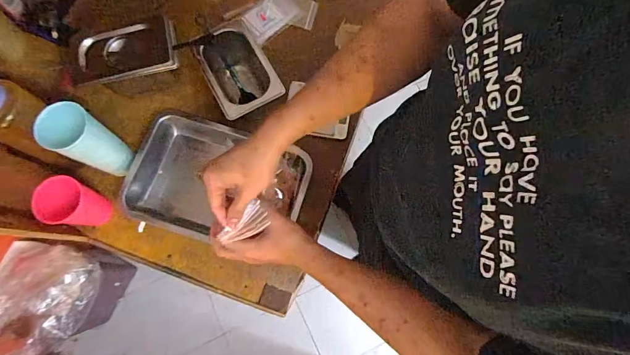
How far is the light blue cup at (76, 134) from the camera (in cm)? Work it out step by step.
Edges: (35, 118), (133, 156)
Actual size ≈ 17.5 cm
Size in pixels = √((133 − 35)² + (156 − 118)²) = 105 px
Focal length ≈ 350 px
Depth = focal length × actual size / size in pixels = 350 × 17.5 / 105 = 58.3 cm
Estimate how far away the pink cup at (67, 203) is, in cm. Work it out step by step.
Edges: (30, 202), (112, 204)
Actual size ≈ 13.6 cm
Size in pixels = √((112 − 30)² + (204 − 202)²) = 82 px
Depth = focal length × actual size / size in pixels = 350 × 13.6 / 82 = 58.0 cm
